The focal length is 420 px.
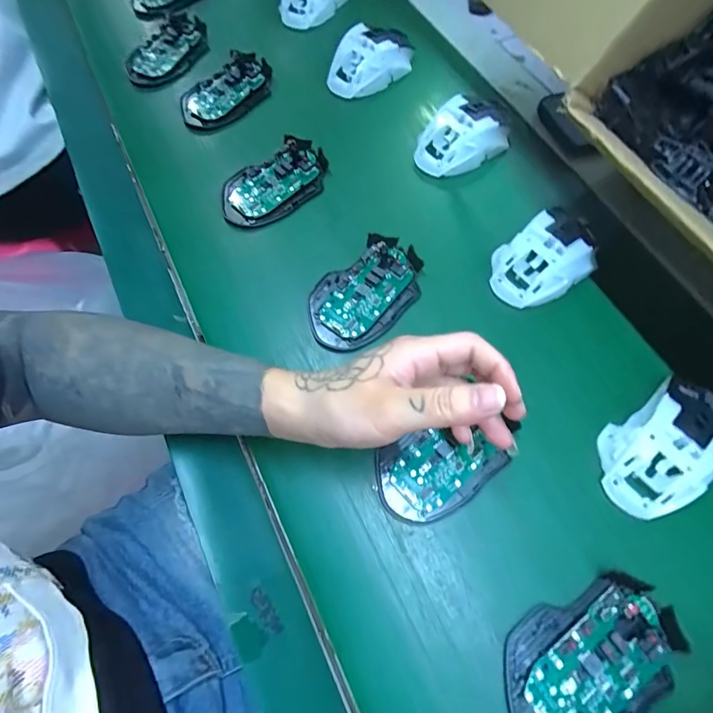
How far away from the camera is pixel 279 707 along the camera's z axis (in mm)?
257

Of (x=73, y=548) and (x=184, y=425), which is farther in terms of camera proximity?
(x=73, y=548)

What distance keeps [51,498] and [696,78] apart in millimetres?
719

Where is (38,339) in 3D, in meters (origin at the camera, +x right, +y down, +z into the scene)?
(-0.215, -0.011, 0.284)

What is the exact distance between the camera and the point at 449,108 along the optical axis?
0.415 m

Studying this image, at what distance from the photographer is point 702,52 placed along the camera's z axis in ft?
0.942

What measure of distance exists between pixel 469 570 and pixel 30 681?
259mm

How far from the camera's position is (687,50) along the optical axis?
0.944ft

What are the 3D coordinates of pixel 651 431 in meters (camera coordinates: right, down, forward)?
(0.207, 0.052, 0.294)

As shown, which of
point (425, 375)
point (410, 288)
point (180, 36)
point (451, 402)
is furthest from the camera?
point (180, 36)

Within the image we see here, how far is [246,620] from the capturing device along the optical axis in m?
0.278

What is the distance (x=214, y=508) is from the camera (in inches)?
12.08

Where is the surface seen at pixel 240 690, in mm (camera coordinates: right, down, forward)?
(-105, 302, 380)

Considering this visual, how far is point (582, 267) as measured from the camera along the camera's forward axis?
1.172 ft

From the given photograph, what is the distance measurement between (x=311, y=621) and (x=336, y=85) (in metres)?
0.524

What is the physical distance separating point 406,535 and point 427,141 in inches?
14.68

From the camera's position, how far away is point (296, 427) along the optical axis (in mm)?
257

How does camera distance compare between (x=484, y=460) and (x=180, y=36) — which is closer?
(x=484, y=460)

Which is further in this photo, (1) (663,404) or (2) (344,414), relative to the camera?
(1) (663,404)

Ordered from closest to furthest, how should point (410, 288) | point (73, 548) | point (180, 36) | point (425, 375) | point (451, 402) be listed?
point (451, 402) < point (425, 375) < point (410, 288) < point (73, 548) < point (180, 36)

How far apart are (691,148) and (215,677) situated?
550mm

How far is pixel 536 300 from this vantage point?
0.362 meters

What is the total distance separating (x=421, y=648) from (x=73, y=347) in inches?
12.18
